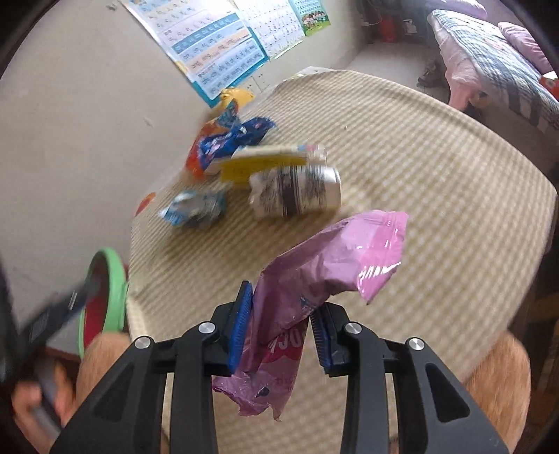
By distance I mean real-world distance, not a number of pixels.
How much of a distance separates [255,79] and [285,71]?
21.8 centimetres

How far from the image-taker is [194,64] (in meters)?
0.499

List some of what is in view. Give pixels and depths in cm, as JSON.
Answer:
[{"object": "checked tablecloth", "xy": [437, 168], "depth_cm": 16.9}, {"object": "pink wrapper", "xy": [325, 265], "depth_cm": 8.1}]

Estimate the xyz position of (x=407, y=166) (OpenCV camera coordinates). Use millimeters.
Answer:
(131, -71, 185)

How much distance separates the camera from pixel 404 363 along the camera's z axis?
0.060m

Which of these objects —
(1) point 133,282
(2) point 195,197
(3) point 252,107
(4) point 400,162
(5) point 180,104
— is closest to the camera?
(4) point 400,162

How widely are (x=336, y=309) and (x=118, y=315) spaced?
327mm

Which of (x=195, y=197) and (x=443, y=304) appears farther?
(x=195, y=197)

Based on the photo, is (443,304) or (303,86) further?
(303,86)

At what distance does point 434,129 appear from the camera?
189mm

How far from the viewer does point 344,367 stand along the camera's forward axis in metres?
0.064

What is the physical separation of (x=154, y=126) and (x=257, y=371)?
67.5 centimetres

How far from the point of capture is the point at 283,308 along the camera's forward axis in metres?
0.095

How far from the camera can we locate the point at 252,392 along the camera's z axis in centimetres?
9.4

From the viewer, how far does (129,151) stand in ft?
1.544

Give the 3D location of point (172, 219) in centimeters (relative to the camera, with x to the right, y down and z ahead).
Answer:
(-13.7, -2.0, 25.0)

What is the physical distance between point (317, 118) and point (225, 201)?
176 millimetres

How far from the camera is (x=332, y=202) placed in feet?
0.587
